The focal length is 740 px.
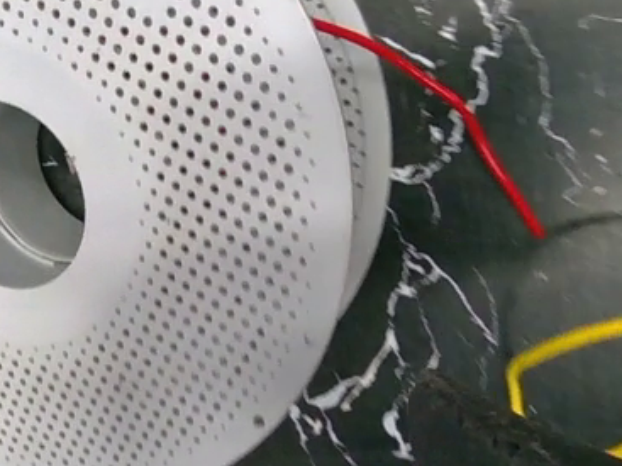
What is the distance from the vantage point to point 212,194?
18.0cm

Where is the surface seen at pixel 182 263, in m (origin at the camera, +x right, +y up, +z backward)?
(-0.034, -0.008, -0.190)

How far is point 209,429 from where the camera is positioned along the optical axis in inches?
7.89

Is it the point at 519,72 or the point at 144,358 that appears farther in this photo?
the point at 519,72

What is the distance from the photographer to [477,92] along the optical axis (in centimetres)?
22.5

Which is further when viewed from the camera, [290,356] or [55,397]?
[55,397]

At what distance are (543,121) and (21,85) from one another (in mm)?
145

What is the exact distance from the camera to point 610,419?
244 mm

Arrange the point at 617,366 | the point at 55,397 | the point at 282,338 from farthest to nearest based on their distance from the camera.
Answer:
the point at 617,366, the point at 55,397, the point at 282,338

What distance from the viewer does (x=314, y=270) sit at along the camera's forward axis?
180 millimetres

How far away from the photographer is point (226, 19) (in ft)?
0.550

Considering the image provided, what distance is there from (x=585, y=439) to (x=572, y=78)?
0.375ft

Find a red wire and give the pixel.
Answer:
(497, 168)

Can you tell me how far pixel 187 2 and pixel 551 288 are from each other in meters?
0.140

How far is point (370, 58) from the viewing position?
0.742 feet

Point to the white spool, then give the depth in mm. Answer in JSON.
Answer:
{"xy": [53, 182], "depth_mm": 269}

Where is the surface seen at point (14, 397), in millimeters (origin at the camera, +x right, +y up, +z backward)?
(-92, -51, -214)

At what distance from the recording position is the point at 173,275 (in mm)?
191

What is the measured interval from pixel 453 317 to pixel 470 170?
4.8 cm
